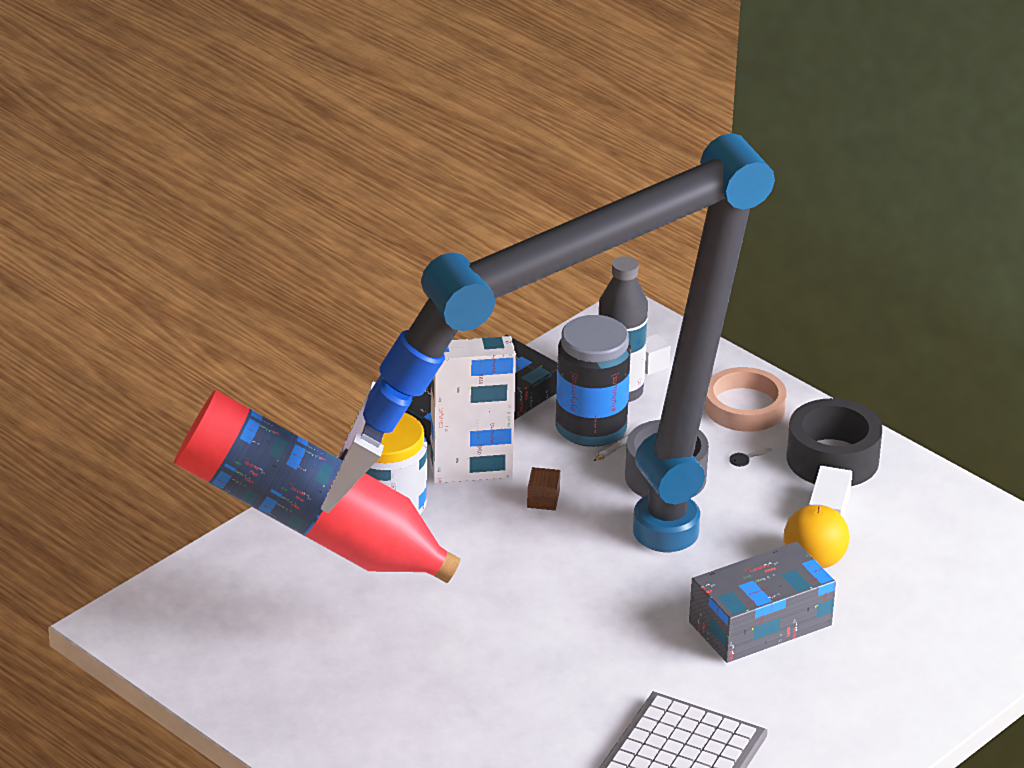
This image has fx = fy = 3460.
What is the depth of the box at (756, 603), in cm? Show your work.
Actual span ≈ 15.6 cm
Endpoints: (693, 626), (830, 577)
Span in the image = √((830 - 693)² + (626 - 577)²) = 145 px
Depth = focal length × actual span / span in the image = 3460 × 15.6 / 145 = 372.2 cm
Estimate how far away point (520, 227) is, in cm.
568.6
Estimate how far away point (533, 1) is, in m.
6.287
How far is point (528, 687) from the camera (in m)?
3.634
